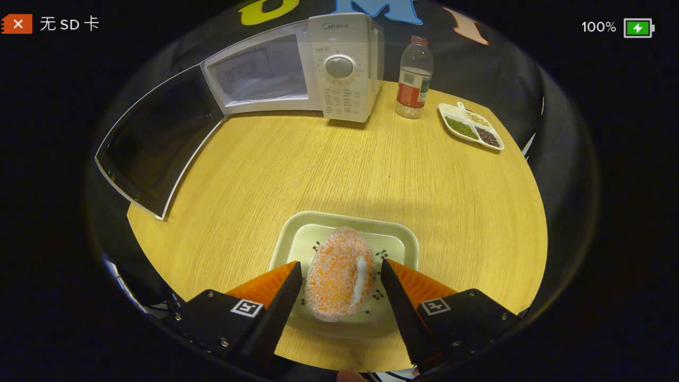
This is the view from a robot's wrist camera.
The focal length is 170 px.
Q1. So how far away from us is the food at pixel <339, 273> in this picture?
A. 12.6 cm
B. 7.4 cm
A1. A.

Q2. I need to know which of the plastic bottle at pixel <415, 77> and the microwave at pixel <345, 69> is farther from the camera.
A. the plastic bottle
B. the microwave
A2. A.

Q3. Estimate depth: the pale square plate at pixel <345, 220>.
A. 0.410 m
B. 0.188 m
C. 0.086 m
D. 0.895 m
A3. B.

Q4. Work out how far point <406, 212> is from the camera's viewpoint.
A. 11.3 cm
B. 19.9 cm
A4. B.

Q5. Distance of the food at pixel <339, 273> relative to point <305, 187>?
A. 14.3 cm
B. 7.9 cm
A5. A.

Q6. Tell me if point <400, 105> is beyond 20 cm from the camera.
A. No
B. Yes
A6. B.

